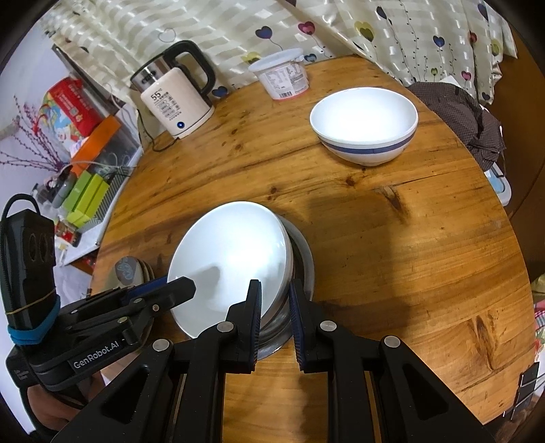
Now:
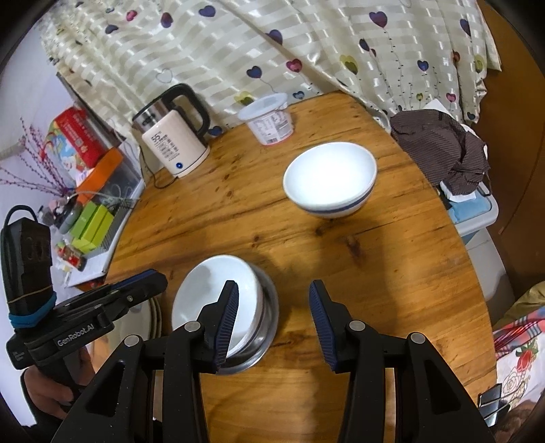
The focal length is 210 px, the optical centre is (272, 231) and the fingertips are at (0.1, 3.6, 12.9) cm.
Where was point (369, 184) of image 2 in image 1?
[411, 128]
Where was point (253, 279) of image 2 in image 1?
[281, 229]
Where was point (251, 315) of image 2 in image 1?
[277, 287]
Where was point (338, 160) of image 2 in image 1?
[371, 103]
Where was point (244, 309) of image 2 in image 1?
[269, 274]
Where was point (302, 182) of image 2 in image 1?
[331, 122]
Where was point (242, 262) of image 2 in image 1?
[263, 209]
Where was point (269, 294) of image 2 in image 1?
[301, 250]
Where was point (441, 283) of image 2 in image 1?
[488, 245]
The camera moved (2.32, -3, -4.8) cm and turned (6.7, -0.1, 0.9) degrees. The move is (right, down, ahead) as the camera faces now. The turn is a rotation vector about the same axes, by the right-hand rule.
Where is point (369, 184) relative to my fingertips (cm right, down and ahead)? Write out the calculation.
In image 1: (411, 128)
Lens distortion: too large to triangulate
Depth: about 19.1 cm
Right of the camera: about 9.8 cm
Down from the camera: about -4.7 cm
From the fingertips = (right, down, depth) - fingertips = (9.8, -4.7, 19.1) - (0.1, 3.6, 12.9) = (9.7, -8.3, 6.2) cm
Between the fingers? no
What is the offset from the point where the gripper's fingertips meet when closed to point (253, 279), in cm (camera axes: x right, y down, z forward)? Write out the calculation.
In image 1: (281, 229)
Lens distortion: small
Without the rotation = (281, 229) rotated by (-6.7, 0.1, -0.9) degrees = (282, 253)
Shift in x = 282 - 253 = 29 px
Pixels from centre = 282 - 272 = 10 px
Depth = (focal length * move right - pixels from centre * move ahead) / shift = (210 * 2.32 - 10 * (-4.8)) / 29 = (487.2 - (-48)) / 29 = 535.2 / 29 = 18.5 cm
Right of the camera = (x - centre x) * depth / focal length = (253 - 272) * 18.5 / 210 = -1.7 cm
Down from the camera = (y - centre y) * depth / focal length = (279 - 231) * 18.5 / 210 = 4.2 cm
From the fingertips = (right, down, depth) - fingertips = (-1.7, 4.2, 18.5) - (0.1, 3.6, 12.9) = (-1.8, 0.6, 5.6) cm
Between the fingers? no
